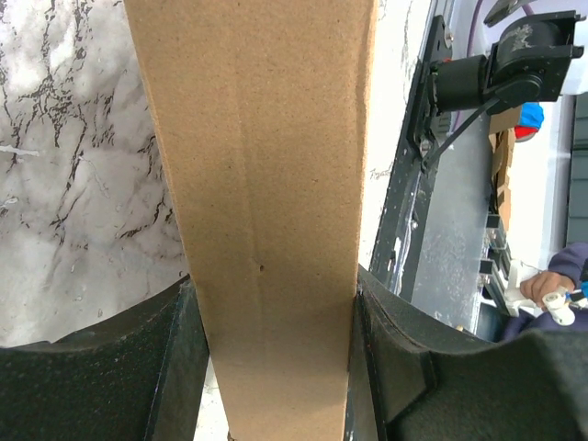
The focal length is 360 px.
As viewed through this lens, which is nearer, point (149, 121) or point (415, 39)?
point (149, 121)

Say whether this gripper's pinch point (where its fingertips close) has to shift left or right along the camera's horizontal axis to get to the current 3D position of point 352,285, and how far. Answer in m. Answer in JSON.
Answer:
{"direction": "right", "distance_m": 0.024}

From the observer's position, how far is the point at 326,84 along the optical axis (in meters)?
0.08

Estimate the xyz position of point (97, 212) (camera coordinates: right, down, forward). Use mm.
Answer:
(-85, -5, 153)

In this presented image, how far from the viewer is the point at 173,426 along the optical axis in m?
0.09

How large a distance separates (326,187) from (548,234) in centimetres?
246.9

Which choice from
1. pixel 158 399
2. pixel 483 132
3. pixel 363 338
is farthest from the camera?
pixel 483 132

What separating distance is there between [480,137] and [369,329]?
0.72m

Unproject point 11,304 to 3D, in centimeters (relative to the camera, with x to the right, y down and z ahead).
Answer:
(-10.5, 2.9, 13.0)

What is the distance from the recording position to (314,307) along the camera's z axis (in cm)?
11.2

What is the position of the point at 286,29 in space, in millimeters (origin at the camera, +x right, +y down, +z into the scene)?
(-2, -39, 72)

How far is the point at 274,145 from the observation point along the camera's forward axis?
8.5 cm

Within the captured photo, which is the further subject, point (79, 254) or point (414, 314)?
point (79, 254)

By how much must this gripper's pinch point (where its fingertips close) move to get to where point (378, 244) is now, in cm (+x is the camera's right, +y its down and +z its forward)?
(9.3, 0.2, 22.9)

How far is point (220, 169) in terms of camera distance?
89 millimetres

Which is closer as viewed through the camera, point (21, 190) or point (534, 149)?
point (21, 190)

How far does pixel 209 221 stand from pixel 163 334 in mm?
31

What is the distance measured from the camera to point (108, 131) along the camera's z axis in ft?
0.51

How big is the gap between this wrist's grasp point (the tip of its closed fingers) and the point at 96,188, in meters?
0.09

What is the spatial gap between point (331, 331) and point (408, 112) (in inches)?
14.42

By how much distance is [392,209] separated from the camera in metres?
0.40

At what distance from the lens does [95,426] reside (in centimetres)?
6.1

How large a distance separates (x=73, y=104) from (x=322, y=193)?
0.12m

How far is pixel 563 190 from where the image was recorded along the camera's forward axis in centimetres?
213.1

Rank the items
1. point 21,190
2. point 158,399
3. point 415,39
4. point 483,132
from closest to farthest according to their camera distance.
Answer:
point 158,399 → point 21,190 → point 415,39 → point 483,132

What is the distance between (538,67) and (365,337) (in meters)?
0.40

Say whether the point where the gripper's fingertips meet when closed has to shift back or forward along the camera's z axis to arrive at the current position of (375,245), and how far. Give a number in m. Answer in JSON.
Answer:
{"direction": "forward", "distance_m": 0.223}
